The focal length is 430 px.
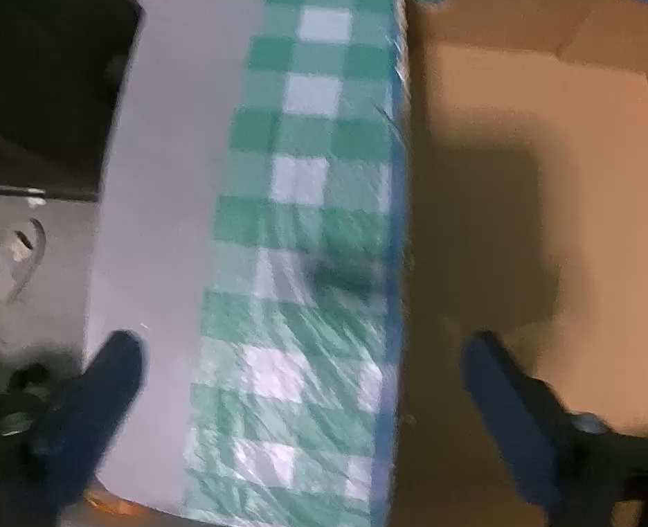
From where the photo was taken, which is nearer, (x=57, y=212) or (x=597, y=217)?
(x=597, y=217)

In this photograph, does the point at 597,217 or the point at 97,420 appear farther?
the point at 597,217

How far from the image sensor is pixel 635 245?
228 mm

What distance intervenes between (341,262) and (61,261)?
1.03 m

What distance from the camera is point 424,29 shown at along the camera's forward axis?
0.24 m

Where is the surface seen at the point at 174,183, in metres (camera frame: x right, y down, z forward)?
(-0.095, -0.050, 0.254)

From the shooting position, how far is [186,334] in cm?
24.4

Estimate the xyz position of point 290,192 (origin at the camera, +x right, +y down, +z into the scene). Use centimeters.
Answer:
(-2.0, -4.2, 24.8)

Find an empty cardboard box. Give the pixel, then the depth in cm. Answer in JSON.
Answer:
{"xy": [582, 178], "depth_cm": 23.5}

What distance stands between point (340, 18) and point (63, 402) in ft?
0.92

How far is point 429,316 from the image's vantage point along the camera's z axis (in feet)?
0.77

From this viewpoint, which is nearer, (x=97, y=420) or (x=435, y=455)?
(x=97, y=420)

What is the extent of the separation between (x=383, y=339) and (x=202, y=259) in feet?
0.38

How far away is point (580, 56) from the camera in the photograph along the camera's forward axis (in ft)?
0.77

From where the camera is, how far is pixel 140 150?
0.849 feet

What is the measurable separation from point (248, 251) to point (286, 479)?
140 mm

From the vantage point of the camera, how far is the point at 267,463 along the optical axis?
233mm

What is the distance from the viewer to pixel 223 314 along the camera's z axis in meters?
0.24
